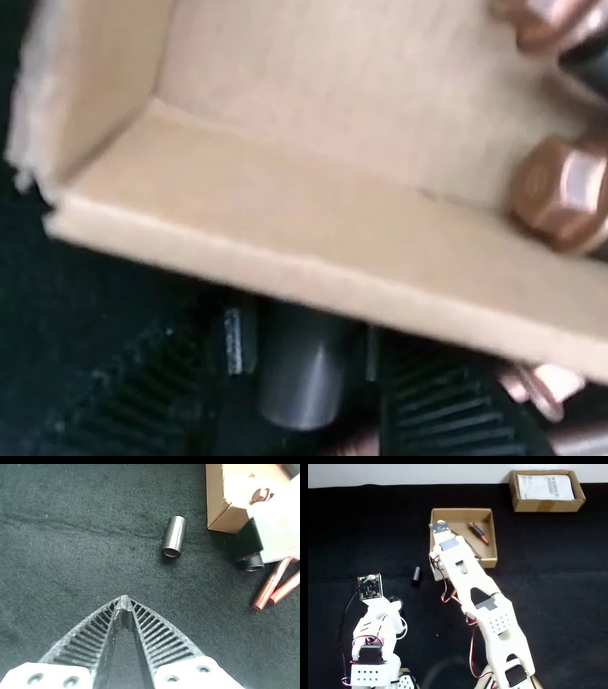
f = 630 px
Query: Verify: the cardboard box seen at (301, 247) has smaller depth from the camera than pixel (405, 156). Write 1 for yes and 0 for no.
Result: 1
Query: For pixel (349, 358) and pixel (104, 451), whose distance to the camera is larger?
Result: I'd go with pixel (349, 358).
Query: Give the 3D distance separating the cardboard box seen at (301, 247) and pixel (490, 12).
Result: That's roughly 2.4 in.
Query: Estimate the extra distance from the camera to pixel (243, 409) compared with pixel (401, 226).
Result: Roughly 1.5 in.
Query: What's the camera's distance to pixel (490, 12)?
Result: Its depth is about 4.7 in.
Query: Need depth of pixel (586, 325) from the camera.
Result: The depth is 4.0 in.
Query: How far off is pixel (405, 156) from pixel (104, 451)?
Result: 3.1 in
